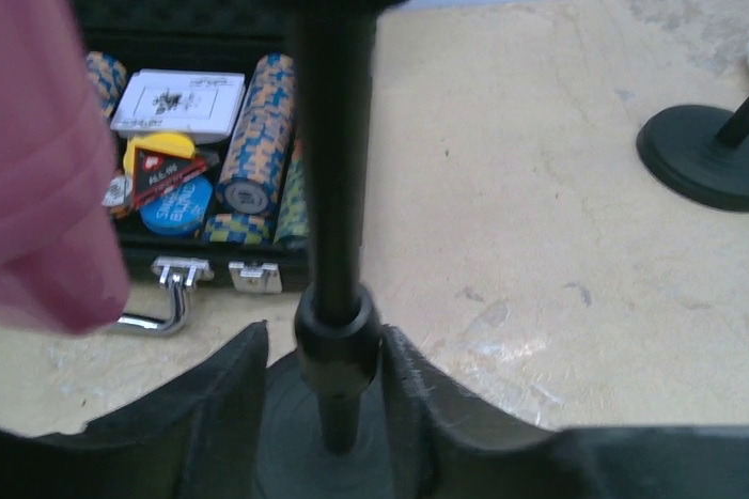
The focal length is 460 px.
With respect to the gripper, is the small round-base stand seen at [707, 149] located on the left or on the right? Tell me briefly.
My answer: right.

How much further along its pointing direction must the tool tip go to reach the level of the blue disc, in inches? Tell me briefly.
Around 5.6 in forward.

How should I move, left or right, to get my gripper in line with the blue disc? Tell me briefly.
The blue disc? left.

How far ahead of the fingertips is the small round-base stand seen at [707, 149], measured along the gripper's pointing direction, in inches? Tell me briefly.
Roughly 8.3 in.

